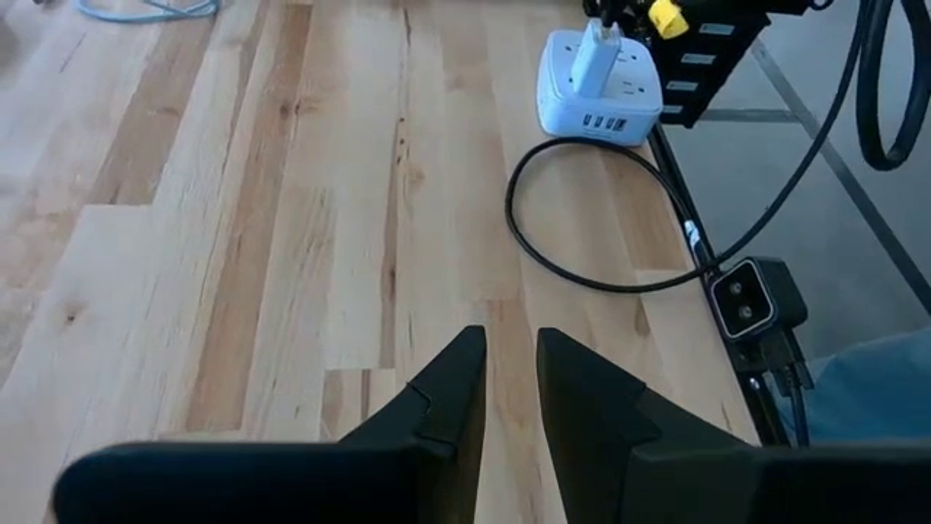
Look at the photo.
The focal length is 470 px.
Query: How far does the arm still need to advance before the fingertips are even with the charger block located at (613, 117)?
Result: about 32.1 centimetres
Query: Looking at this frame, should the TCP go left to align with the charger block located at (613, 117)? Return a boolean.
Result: false
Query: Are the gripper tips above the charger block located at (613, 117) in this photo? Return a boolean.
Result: false
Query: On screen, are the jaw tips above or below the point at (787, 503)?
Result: above
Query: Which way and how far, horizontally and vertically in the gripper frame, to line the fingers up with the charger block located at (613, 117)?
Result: right: 11.1 centimetres, up: 3.8 centimetres
